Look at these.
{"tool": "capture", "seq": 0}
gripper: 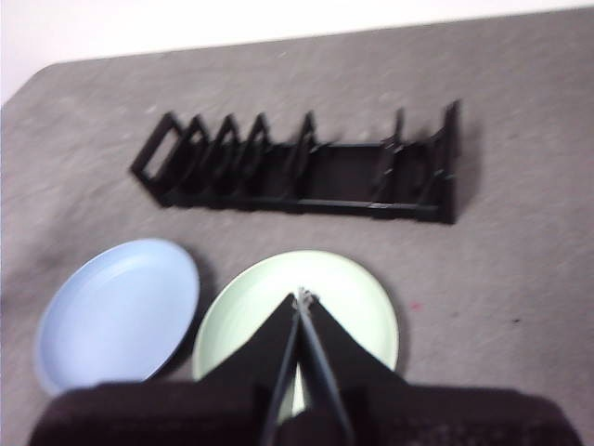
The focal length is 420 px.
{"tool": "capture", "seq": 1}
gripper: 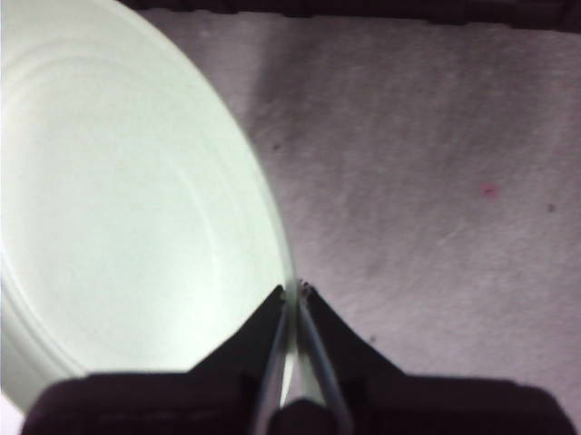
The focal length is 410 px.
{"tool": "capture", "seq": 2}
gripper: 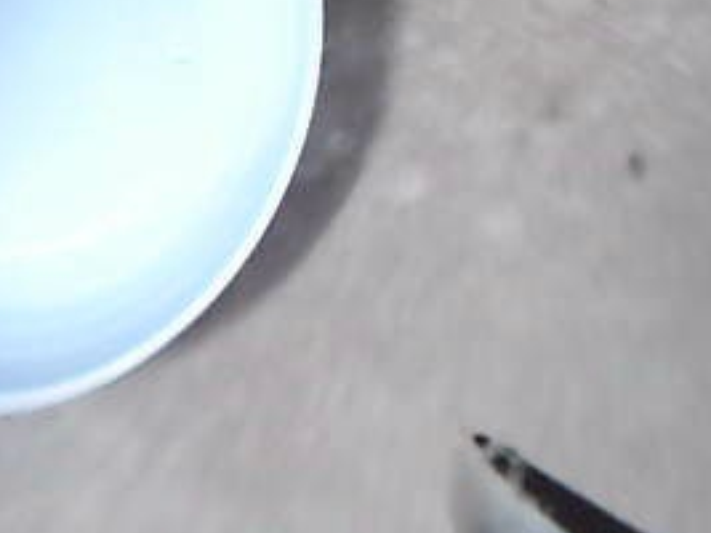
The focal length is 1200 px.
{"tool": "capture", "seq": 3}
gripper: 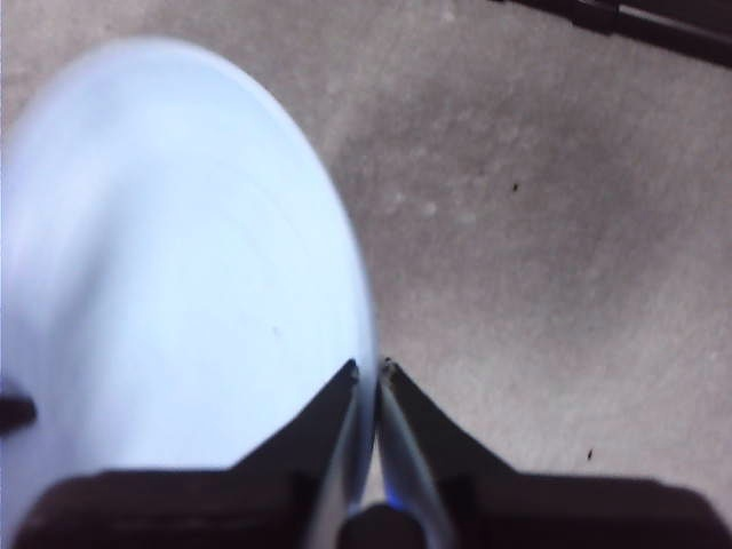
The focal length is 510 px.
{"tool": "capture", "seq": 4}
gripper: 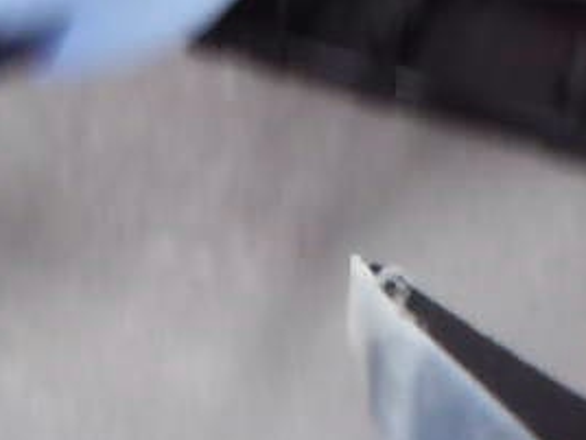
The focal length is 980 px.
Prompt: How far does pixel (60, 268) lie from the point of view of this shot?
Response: 555 mm.

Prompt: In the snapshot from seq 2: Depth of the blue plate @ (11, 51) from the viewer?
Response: Looks like 349 mm.

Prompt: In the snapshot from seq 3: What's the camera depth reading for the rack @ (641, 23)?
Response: Approximately 293 mm.

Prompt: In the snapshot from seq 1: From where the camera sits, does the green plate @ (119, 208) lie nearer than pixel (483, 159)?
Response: Yes.

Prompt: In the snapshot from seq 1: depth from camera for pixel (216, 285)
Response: Estimated at 158 mm.

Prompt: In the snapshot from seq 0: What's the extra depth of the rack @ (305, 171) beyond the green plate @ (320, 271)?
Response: Close to 94 mm.

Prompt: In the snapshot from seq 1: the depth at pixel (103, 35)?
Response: Maybe 139 mm.

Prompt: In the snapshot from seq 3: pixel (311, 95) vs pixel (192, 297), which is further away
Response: Pixel (311, 95), it's more distant.

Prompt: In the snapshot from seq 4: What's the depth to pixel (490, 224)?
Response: The depth is 550 mm.

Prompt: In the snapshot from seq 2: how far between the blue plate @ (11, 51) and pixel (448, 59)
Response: Around 130 mm.

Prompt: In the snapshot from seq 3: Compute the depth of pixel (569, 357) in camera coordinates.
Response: That's 314 mm.

